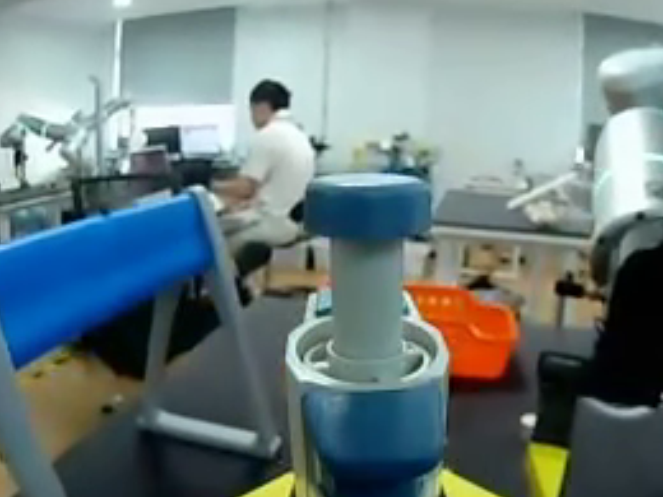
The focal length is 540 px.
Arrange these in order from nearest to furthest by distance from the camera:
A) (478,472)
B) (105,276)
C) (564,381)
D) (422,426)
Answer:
(422,426) < (564,381) < (105,276) < (478,472)

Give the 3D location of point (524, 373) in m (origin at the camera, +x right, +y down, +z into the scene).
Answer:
(0.277, 0.180, 0.734)

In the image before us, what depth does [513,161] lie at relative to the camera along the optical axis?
16.914 feet

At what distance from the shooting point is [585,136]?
16.283 ft

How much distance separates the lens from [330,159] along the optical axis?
18.152ft

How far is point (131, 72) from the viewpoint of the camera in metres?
6.057

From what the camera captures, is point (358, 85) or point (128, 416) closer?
point (128, 416)

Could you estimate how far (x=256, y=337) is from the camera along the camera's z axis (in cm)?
85.1

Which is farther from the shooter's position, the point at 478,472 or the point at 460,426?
the point at 460,426

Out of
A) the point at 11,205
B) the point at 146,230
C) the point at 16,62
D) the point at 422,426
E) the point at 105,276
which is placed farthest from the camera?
the point at 16,62

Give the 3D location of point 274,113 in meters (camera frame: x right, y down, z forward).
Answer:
(-0.313, -0.731, 2.862)

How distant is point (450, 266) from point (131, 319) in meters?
1.222

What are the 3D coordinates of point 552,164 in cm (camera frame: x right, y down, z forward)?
(220.5, -86.7, 509.7)

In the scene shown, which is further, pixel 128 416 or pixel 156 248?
pixel 128 416

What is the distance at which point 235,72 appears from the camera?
5757 millimetres

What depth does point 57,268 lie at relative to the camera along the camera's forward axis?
0.305 metres

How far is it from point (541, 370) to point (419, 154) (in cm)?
424.2

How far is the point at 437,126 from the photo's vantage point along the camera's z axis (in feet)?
17.352

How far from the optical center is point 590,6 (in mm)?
4528

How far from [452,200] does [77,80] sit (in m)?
4.965

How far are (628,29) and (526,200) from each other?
12.277 feet

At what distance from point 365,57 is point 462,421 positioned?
17.086 feet

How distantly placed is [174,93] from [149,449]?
604.5 cm
